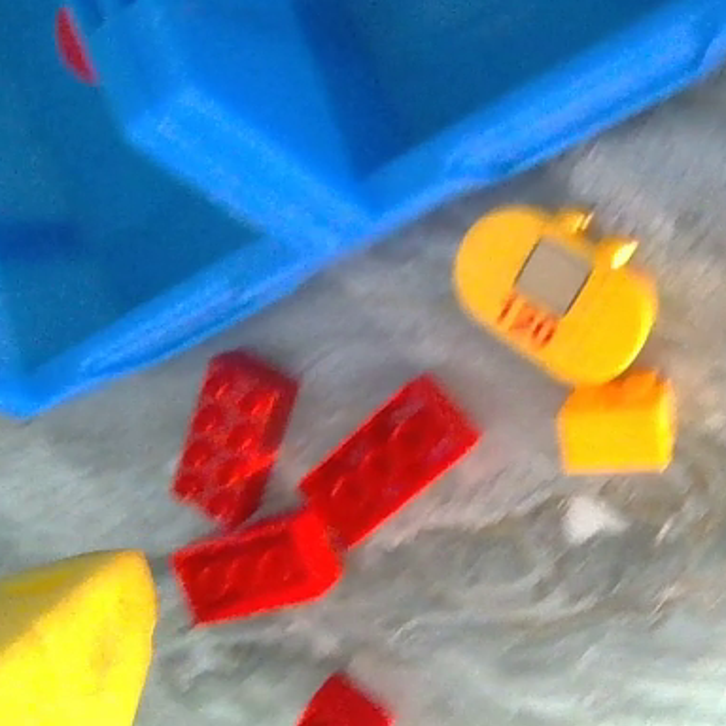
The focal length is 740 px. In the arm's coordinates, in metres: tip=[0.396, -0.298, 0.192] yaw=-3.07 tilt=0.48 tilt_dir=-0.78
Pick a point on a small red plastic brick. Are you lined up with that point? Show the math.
Small red plastic brick: pixel (420, 433)
Spot straight below the gripper: (621, 382)
Offset right in the picture ≈ -0.069 m
Offset up in the picture ≈ -0.022 m
Picture right, in the arm's axes = (cos(yaw), sin(yaw)) = (cos(-3.07), sin(-3.07)) = (-0.997, -0.072)
Picture up, in the arm's axes = (-sin(yaw), cos(yaw)) = (0.072, -0.997)
Move = offset right × picture right + offset up × picture up = -0.069 × (-0.997, -0.072) + (-0.022) × (0.072, -0.997) = (0.067, 0.027) m
Target = tip + move = (0.396, -0.298) + (0.067, 0.027) = (0.463, -0.271) m
Length of the move = √(0.067² + 0.027²) = 0.072 m
Lined up (within 0.02 m)? 0.072 ≥ 0.02, so no
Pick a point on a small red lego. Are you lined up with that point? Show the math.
Small red lego: pixel (345, 725)
Spot straight below the gripper: (621, 382)
Offset right in the picture ≈ -0.107 m
Offset up in the picture ≈ -0.144 m
Picture right, in the arm's axes = (cos(yaw), sin(yaw)) = (cos(-3.07), sin(-3.07)) = (-0.997, -0.072)
Picture up, in the arm's axes = (-sin(yaw), cos(yaw)) = (0.072, -0.997)
Move = offset right × picture right + offset up × picture up = -0.107 × (-0.997, -0.072) + (-0.144) × (0.072, -0.997) = (0.096, 0.151) m
Target = tip + move = (0.396, -0.298) + (0.096, 0.151) = (0.492, -0.147) m
Length of the move = √(0.096² + 0.151²) = 0.179 m
Lined up (within 0.02 m)? 0.179 ≥ 0.02, so no
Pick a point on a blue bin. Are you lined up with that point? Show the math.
Blue bin: pixel (324, 65)
Spot straight below the gripper: (621, 382)
Offset right in the picture ≈ -0.087 m
Offset up in the picture ≈ 0.097 m
Picture right, in the arm's axes = (cos(yaw), sin(yaw)) = (cos(-3.07), sin(-3.07)) = (-0.997, -0.072)
Picture up, in the arm's axes = (-sin(yaw), cos(yaw)) = (0.072, -0.997)
Move = offset right × picture right + offset up × picture up = -0.087 × (-0.997, -0.072) + 0.097 × (0.072, -0.997) = (0.094, -0.090) m
Target = tip + move = (0.396, -0.298) + (0.094, -0.090) = (0.490, -0.388) m
Length of the move = √(0.094² + (-0.090)²) = 0.130 m
Lined up (within 0.02 m)? 0.130 ≥ 0.02, so no
